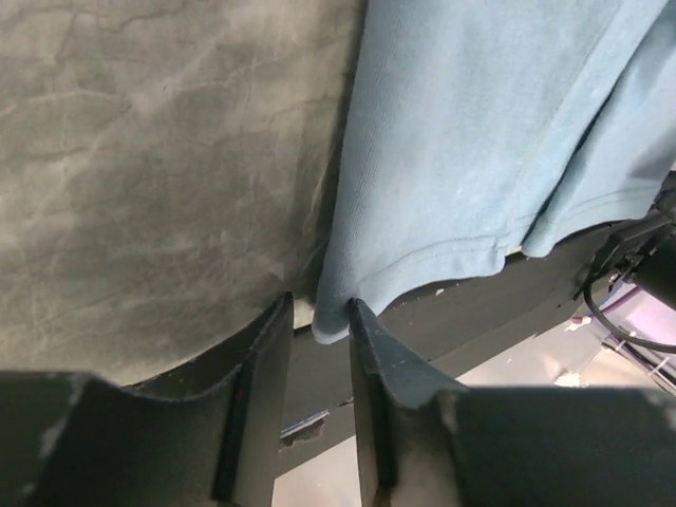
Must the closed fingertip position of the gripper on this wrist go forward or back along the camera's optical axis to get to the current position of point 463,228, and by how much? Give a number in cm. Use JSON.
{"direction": "forward", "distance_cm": 2.4}

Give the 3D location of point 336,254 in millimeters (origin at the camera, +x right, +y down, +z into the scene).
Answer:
(0, -1, 134)

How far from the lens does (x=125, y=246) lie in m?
0.102

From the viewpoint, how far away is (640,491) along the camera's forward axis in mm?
29

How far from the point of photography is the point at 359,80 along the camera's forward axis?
104 mm

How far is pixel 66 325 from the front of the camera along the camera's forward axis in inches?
4.17

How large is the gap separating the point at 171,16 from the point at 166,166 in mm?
31

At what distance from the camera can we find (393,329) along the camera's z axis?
209 mm

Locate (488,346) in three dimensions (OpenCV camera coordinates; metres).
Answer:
(0.117, 0.070, 0.316)

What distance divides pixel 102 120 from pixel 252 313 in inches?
3.13

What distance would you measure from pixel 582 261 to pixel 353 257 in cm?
26.3

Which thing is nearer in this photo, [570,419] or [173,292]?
[570,419]

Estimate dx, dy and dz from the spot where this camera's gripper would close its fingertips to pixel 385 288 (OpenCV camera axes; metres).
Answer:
(0.025, -0.005, 0.012)

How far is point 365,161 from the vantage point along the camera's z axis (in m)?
0.115

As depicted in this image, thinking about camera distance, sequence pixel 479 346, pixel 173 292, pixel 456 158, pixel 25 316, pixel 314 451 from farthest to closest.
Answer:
1. pixel 479 346
2. pixel 314 451
3. pixel 456 158
4. pixel 173 292
5. pixel 25 316

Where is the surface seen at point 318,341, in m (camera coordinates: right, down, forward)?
(-0.007, 0.033, 0.160)

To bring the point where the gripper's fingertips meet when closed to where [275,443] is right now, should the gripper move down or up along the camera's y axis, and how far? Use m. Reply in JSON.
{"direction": "down", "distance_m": 0.032}

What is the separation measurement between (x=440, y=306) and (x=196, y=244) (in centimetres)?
15.1

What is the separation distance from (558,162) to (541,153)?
0.022 meters

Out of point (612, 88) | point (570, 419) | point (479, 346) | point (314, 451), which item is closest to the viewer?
point (570, 419)

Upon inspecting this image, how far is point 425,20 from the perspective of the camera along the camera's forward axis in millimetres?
97

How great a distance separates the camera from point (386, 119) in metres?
0.109

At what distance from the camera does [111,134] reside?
0.084 meters

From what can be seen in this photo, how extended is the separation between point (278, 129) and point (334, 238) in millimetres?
40

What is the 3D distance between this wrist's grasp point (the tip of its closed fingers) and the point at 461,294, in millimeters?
110

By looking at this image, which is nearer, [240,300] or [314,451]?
[240,300]

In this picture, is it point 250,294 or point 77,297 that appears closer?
point 77,297
